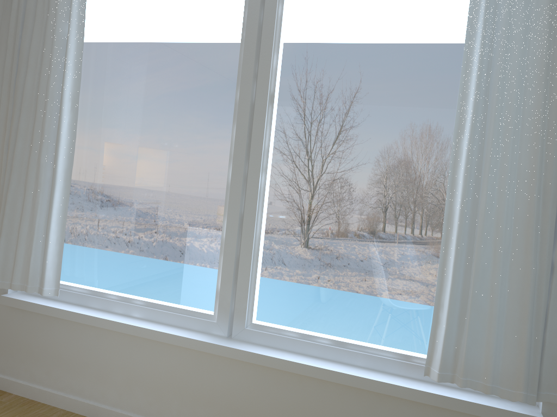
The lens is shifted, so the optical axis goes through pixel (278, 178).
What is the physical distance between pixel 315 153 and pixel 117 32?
4.38 ft

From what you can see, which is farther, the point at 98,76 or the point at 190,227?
the point at 98,76

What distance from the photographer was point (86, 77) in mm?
2736

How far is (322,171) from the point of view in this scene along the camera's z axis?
89.7 inches

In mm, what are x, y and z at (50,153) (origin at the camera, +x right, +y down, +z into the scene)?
(-1234, -131, 2604)

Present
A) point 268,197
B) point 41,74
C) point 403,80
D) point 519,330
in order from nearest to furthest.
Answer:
point 519,330
point 403,80
point 268,197
point 41,74

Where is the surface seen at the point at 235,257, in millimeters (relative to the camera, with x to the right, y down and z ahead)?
(-211, 391, 2383)

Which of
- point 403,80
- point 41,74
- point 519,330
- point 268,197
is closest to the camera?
point 519,330

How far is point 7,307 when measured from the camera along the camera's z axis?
2.75 metres

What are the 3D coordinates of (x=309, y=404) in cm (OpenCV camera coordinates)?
(14, 102, 217)

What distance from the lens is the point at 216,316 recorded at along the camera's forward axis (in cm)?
241

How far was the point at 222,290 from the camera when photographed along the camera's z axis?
239cm

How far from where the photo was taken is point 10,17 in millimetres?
2705

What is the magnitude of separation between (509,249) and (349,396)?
0.94 metres

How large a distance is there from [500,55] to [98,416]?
2.59 meters

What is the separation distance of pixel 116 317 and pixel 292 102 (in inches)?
56.8

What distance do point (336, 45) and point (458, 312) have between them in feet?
4.25

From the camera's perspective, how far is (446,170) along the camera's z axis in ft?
6.90

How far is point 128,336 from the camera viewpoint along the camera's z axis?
249 centimetres

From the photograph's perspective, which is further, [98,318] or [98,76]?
[98,76]

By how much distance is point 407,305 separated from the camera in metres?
2.14

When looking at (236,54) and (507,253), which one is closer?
(507,253)

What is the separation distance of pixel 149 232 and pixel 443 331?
5.01 feet
